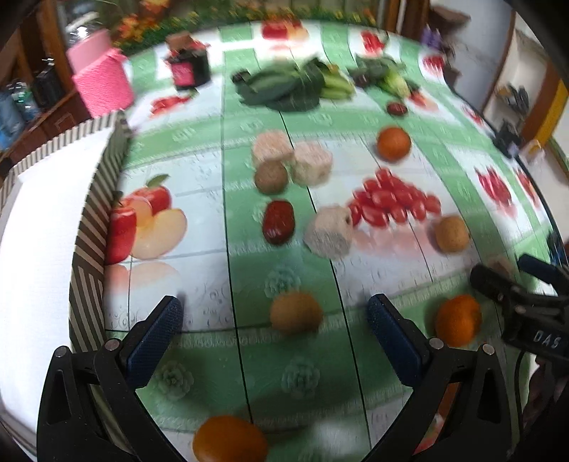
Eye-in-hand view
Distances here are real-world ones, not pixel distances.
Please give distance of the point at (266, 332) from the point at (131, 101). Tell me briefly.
About 35.9 cm, straight-line.
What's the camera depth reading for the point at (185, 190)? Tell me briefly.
Approximately 15.0 cm.
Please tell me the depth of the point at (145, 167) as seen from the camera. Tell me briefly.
Close to 16.5 cm.
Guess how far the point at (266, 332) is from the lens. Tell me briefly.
Somewhere near 10.5 cm.
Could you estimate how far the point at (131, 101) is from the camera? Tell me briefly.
Estimated at 23.8 cm.
